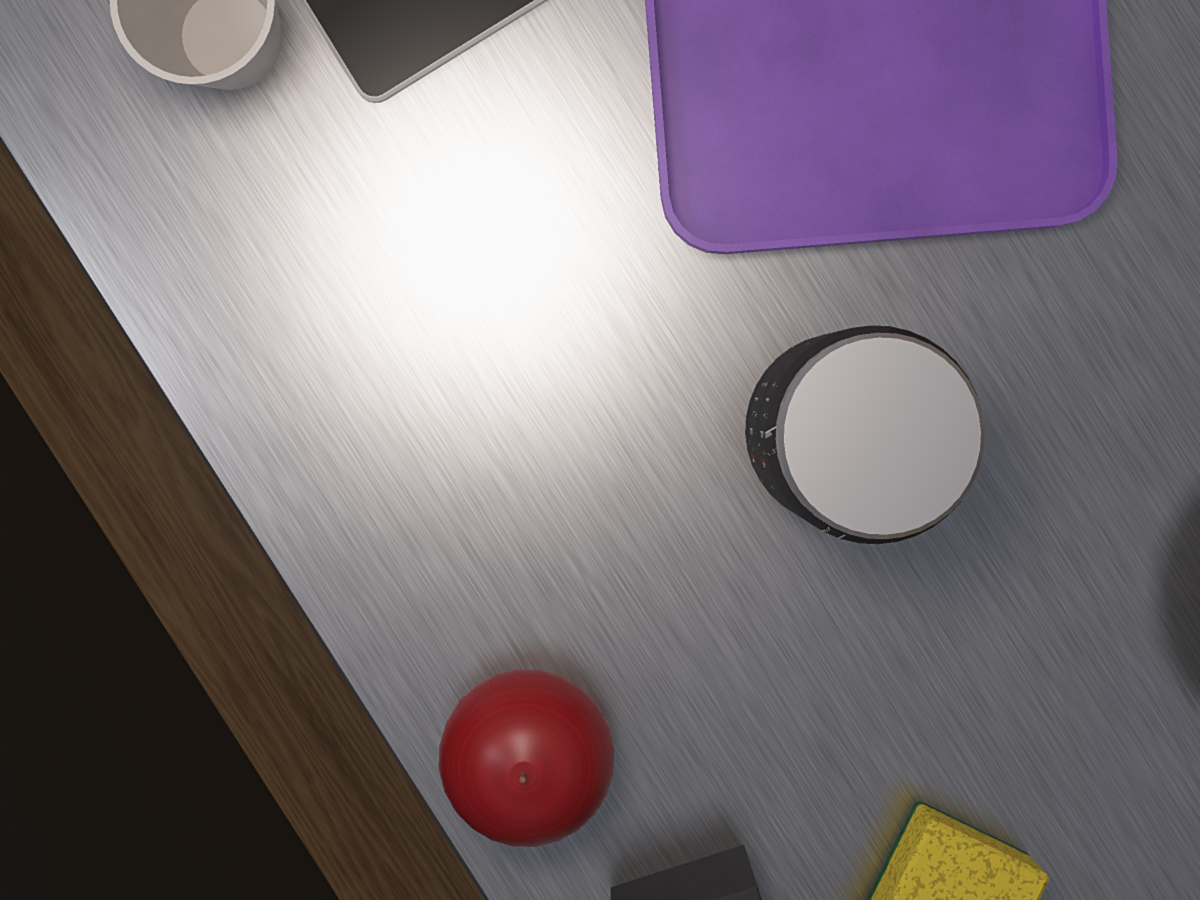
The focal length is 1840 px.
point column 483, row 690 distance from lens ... 811 mm
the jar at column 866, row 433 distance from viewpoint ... 728 mm
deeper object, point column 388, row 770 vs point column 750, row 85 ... Point column 388, row 770
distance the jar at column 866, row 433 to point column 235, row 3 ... 358 mm
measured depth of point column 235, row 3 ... 845 mm
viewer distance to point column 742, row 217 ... 850 mm
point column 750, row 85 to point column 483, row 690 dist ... 302 mm
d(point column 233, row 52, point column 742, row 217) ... 247 mm
